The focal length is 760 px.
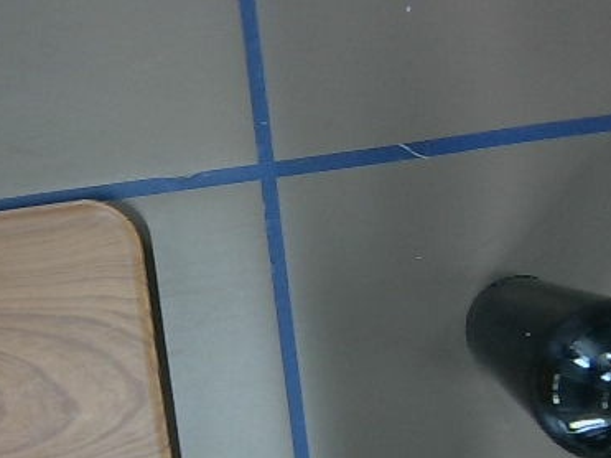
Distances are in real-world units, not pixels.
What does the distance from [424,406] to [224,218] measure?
6.89 inches

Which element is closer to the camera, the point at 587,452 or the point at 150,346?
the point at 587,452

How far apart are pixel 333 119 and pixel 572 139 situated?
5.80 inches

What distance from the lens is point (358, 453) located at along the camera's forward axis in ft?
1.596

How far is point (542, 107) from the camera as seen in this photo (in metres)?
0.480

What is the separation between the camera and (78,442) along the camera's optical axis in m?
0.480

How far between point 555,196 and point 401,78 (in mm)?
121

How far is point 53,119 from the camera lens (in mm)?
474

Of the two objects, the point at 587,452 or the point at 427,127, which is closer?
the point at 587,452

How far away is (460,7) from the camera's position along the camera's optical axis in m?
0.476

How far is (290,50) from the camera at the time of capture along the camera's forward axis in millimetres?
475

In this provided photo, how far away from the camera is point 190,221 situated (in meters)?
0.478

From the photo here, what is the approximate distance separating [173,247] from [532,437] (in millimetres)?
260

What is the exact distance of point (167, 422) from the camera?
0.478 metres

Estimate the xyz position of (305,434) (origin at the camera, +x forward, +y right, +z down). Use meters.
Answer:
(0.485, 0.000, 0.133)

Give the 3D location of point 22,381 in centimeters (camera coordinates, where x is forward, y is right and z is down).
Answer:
(47.8, -18.1, 9.7)

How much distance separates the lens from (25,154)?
0.474 m

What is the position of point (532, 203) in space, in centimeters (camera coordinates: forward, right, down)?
(48.2, 14.1, -1.5)

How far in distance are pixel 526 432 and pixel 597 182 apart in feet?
0.539

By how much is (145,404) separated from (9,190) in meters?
0.159
